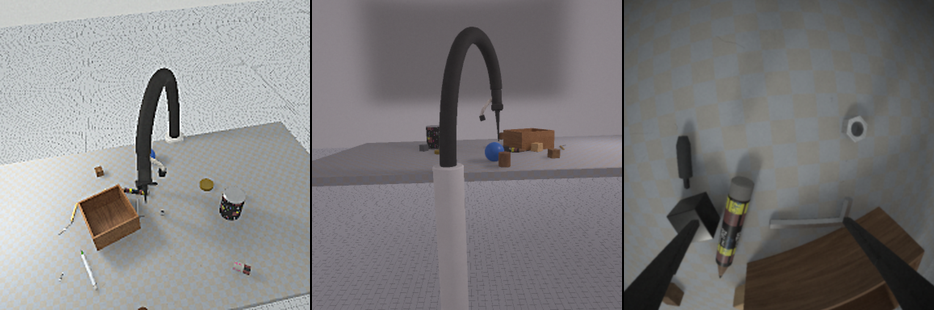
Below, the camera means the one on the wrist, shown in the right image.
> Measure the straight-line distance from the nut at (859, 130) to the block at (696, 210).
~14.6 cm
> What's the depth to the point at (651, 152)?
~12.0 cm
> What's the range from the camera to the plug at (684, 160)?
~11.4 cm
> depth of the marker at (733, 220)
~12.3 cm
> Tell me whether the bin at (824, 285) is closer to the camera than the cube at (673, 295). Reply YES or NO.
YES
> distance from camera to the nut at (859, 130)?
~13.1 cm
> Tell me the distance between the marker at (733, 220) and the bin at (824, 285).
~9.5 cm
